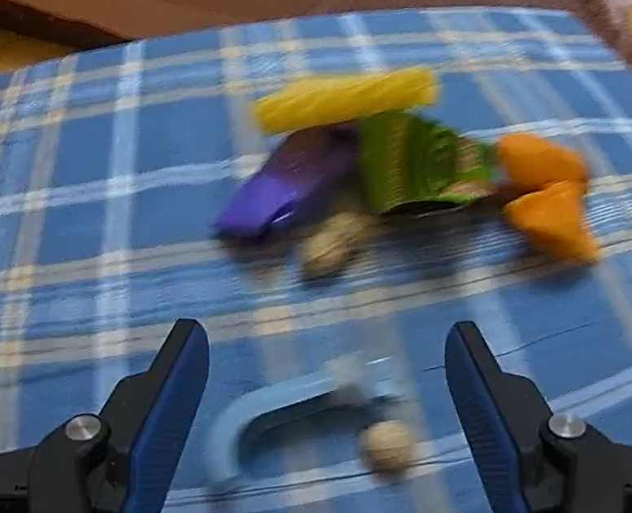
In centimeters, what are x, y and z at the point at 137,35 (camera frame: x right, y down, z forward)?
(-42.5, -50.9, 103.7)

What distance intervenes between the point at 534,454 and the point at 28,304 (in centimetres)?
20.1

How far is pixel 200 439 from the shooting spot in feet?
0.547

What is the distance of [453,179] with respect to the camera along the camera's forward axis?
0.733ft

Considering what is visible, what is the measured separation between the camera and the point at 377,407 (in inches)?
6.88

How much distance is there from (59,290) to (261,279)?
90 millimetres

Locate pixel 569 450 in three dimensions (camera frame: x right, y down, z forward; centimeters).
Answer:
(4.2, 3.4, 7.2)

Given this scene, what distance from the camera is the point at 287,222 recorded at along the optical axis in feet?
0.671

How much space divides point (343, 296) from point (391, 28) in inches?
8.56

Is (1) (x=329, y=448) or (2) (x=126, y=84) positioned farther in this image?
(2) (x=126, y=84)

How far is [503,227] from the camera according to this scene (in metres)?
0.222

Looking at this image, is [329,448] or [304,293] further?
[304,293]

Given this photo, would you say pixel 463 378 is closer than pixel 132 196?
Yes

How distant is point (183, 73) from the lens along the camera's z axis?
286 millimetres

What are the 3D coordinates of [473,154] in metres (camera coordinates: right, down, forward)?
(0.073, -0.047, 0.222)

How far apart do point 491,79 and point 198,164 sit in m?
0.191

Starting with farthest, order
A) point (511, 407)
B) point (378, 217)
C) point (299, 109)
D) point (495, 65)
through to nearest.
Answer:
1. point (495, 65)
2. point (378, 217)
3. point (299, 109)
4. point (511, 407)

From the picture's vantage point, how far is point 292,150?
0.724 ft

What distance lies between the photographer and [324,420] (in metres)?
0.172

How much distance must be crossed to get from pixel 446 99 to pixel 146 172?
0.174 m

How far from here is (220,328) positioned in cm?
19.2

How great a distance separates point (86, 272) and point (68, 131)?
102 mm

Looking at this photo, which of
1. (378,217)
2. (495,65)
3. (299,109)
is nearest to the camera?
(299,109)
